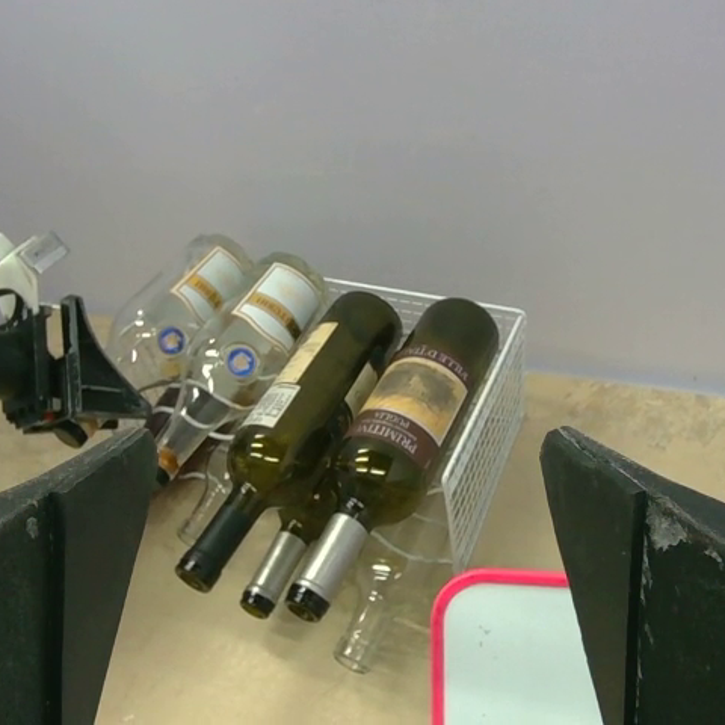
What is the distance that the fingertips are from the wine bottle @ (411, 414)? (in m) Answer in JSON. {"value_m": 0.328}
